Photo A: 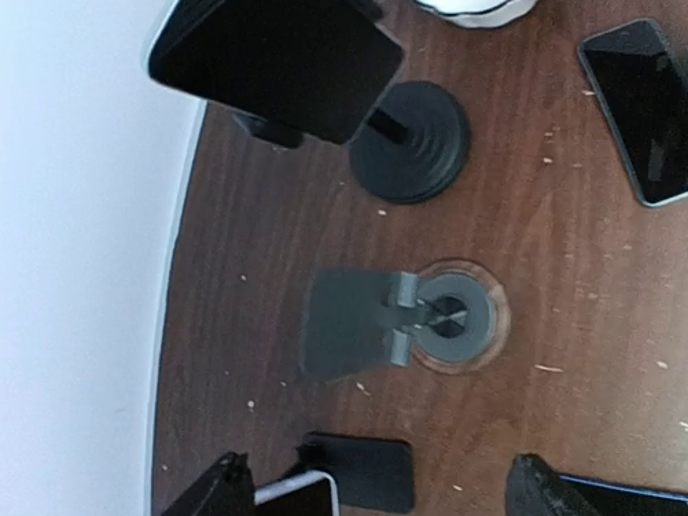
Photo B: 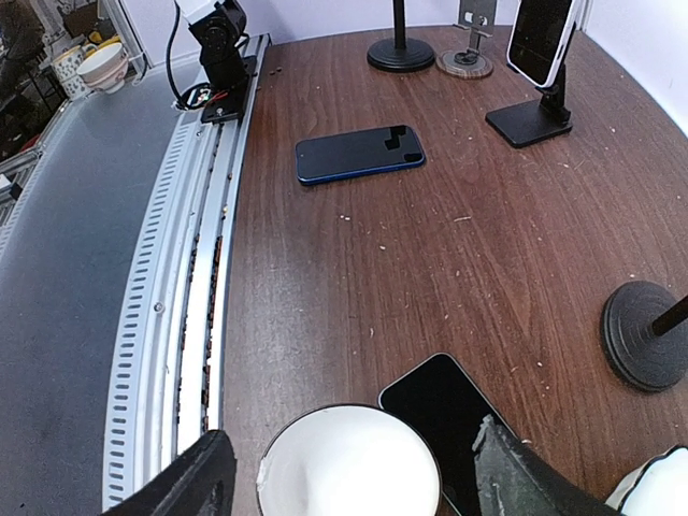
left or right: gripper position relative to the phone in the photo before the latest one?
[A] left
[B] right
A
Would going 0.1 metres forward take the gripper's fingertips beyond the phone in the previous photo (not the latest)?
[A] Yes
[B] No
B
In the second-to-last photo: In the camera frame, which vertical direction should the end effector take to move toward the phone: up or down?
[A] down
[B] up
B
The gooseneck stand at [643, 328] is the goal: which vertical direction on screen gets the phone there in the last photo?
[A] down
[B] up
A
